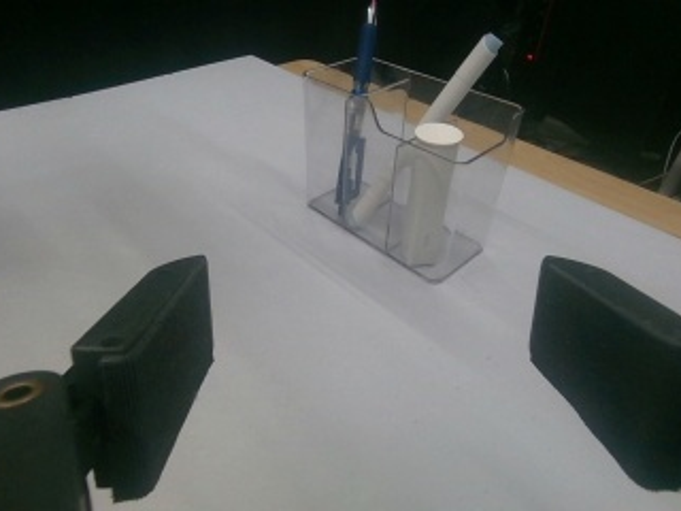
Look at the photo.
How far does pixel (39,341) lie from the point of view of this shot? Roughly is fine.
About 10 inches.
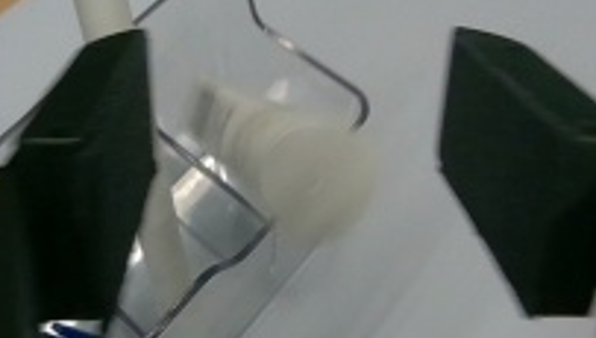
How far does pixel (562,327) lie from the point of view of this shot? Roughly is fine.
About 9 inches.
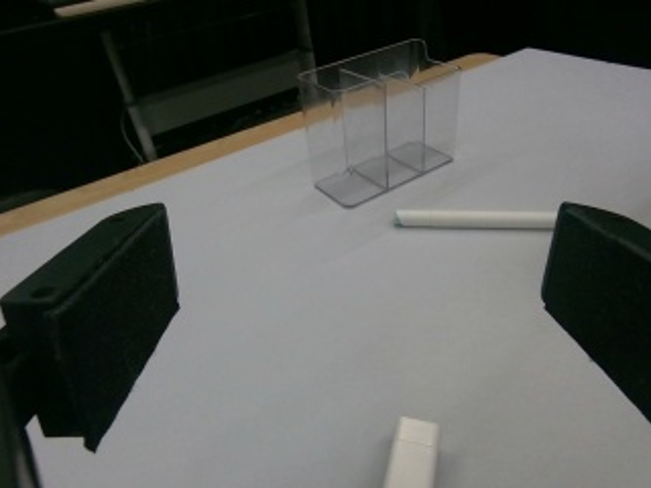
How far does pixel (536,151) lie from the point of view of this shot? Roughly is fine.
About 16 inches.
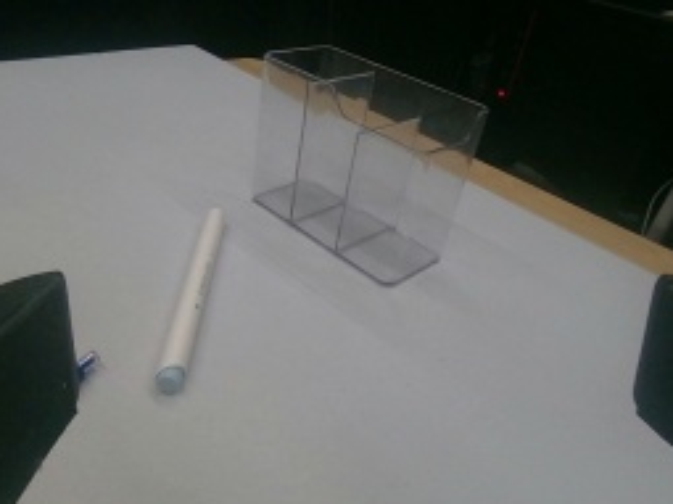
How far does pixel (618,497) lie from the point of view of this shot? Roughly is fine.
About 10 inches.
